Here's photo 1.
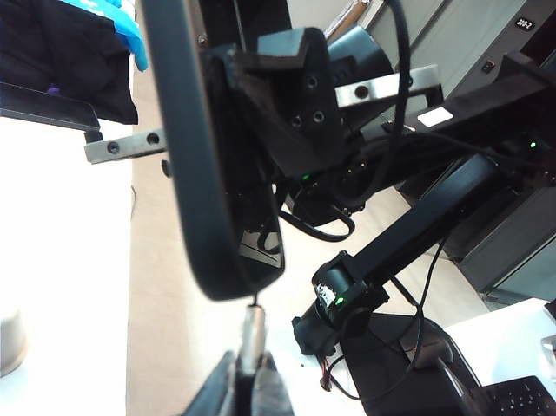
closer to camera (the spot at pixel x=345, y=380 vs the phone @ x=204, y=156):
phone @ x=204, y=156
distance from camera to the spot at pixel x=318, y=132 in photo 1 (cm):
16.6
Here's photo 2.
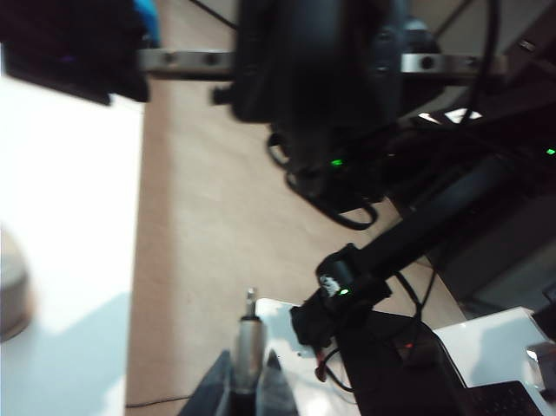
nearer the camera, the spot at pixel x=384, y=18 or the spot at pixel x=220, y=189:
spot at pixel x=384, y=18
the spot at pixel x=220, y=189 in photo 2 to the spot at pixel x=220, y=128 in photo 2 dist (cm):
80.6
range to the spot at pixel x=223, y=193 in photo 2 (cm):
233.1
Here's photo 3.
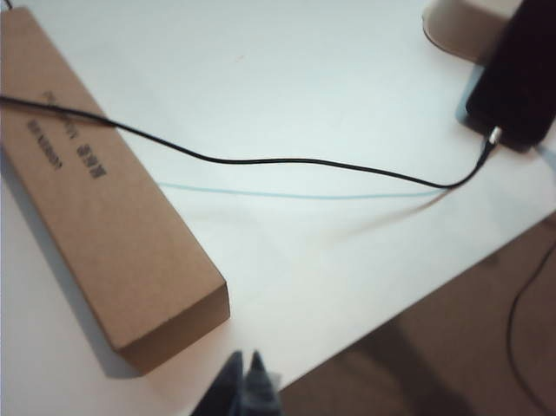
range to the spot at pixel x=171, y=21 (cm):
43.1
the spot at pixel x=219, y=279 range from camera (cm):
22.4
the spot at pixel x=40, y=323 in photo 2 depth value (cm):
35.5
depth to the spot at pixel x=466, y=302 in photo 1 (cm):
306.2
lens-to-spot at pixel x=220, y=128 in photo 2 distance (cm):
298.2
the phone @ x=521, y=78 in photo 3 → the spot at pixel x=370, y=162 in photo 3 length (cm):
17.9
